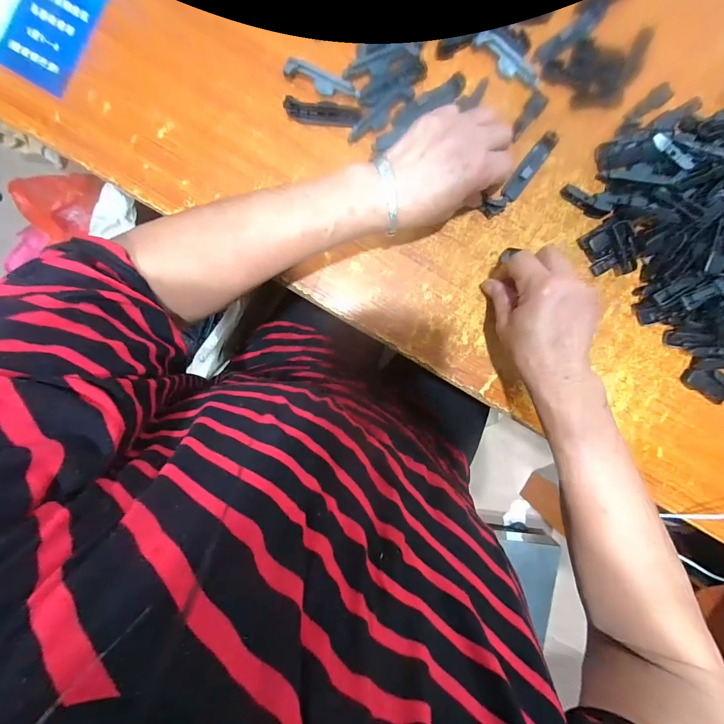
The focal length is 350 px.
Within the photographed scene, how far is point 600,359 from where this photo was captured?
0.373 metres

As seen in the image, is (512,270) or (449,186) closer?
(449,186)

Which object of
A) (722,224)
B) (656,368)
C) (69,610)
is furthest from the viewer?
(656,368)

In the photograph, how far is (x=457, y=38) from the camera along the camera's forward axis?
13.39 inches

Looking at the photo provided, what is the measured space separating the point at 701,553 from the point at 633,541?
331 mm

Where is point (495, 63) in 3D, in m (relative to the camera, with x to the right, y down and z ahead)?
(0.133, -0.297, 0.344)

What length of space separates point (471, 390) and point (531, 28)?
0.366 metres

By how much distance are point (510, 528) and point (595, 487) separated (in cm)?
85.6

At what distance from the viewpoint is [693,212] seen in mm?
333

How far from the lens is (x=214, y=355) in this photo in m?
0.463

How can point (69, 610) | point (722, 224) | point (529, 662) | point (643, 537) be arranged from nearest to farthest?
point (69, 610) → point (529, 662) → point (643, 537) → point (722, 224)

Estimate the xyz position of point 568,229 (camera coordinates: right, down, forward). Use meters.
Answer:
(0.216, -0.139, 0.362)

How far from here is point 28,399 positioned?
0.140m

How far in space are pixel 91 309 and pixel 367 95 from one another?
0.317m

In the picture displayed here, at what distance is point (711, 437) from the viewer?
38.2 cm

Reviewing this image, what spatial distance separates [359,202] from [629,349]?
0.327 m

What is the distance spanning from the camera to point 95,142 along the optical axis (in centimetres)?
34.3

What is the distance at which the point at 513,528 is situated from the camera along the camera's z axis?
0.988 metres

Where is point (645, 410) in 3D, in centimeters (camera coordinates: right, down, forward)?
(30.7, 5.3, 37.5)

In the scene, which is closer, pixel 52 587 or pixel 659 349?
pixel 52 587

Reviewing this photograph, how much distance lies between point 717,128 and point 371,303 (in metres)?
0.382

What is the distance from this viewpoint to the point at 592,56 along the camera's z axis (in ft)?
1.142
